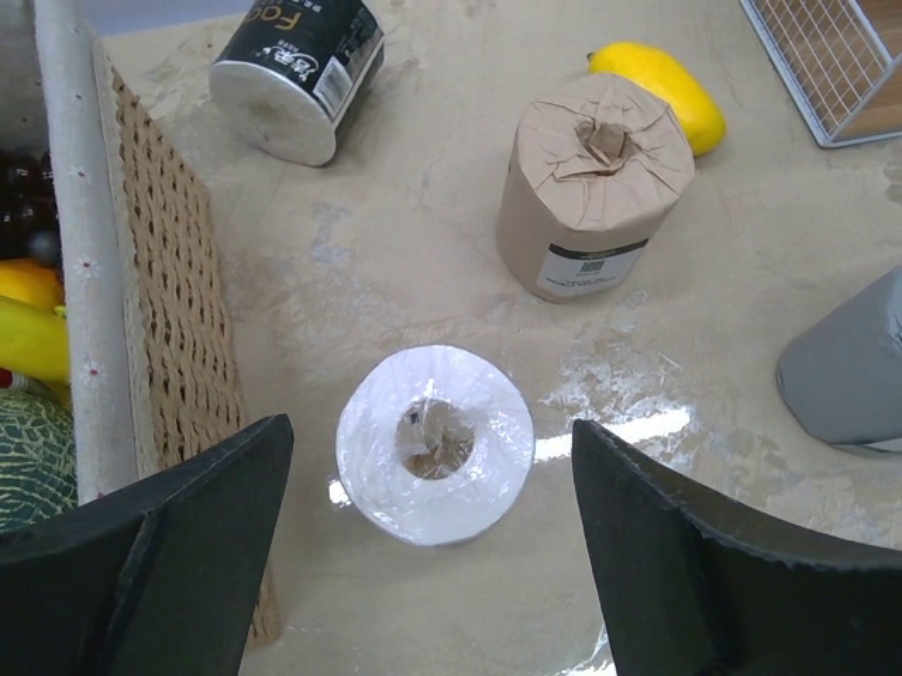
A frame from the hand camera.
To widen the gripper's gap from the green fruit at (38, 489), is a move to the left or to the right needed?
Right.
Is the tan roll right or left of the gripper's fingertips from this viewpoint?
Right.
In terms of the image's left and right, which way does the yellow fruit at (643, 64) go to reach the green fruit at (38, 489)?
Left.
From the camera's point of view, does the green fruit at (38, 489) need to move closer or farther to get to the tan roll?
Farther.
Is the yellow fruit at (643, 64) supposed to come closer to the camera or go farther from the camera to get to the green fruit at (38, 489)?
Closer.
